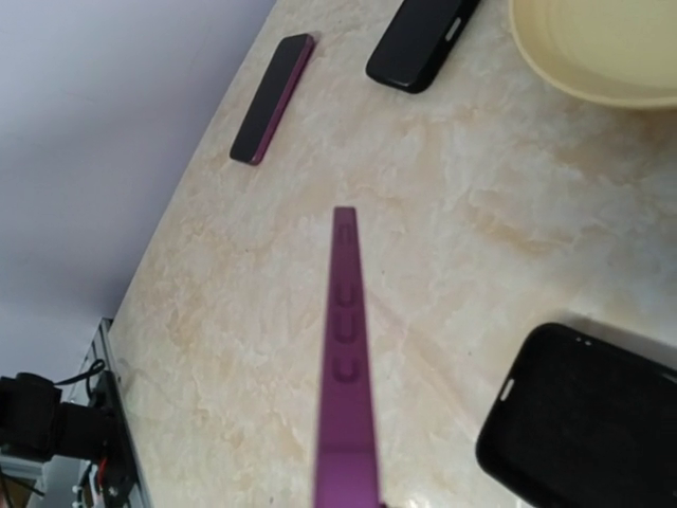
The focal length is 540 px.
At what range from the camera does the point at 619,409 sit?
0.661 ft

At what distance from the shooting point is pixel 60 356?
2.535ft

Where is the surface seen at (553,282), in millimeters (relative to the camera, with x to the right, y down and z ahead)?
(107, 13, 250)

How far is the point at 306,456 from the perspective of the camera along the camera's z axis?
342 millimetres

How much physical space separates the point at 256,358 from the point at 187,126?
1.348 feet

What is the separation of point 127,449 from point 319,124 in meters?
0.398

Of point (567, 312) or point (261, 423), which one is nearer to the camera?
point (567, 312)

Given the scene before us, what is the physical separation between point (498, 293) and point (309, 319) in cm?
15.7

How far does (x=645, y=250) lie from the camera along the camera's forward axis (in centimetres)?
21.9

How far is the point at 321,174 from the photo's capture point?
17.35 inches

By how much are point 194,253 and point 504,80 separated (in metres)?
0.387

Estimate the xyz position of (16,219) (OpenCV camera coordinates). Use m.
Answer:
(-0.423, -0.046, 0.657)

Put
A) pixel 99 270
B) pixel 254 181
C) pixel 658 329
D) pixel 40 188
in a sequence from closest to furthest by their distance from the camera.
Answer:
pixel 658 329
pixel 254 181
pixel 40 188
pixel 99 270

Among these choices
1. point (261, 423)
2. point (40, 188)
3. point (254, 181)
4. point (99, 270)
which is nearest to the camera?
point (261, 423)

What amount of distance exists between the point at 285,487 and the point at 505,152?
25.7 cm

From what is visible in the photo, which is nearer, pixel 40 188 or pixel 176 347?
pixel 176 347

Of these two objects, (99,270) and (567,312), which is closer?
(567,312)

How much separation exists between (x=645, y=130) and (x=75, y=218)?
68.3 centimetres

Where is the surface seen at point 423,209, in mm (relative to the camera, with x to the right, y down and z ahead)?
(57, -28, 336)

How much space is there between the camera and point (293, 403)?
1.213ft

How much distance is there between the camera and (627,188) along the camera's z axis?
0.234 metres

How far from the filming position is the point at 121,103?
66.0cm

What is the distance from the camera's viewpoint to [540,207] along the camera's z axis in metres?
0.270
